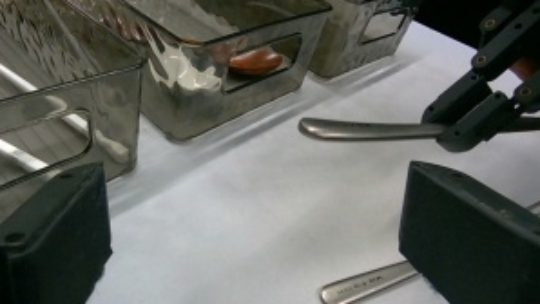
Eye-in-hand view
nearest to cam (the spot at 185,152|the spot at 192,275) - The spot at 192,275.
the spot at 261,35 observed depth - 26.3 centimeters.
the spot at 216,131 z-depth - 28.9 centimeters.
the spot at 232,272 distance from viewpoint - 20.4 centimeters.
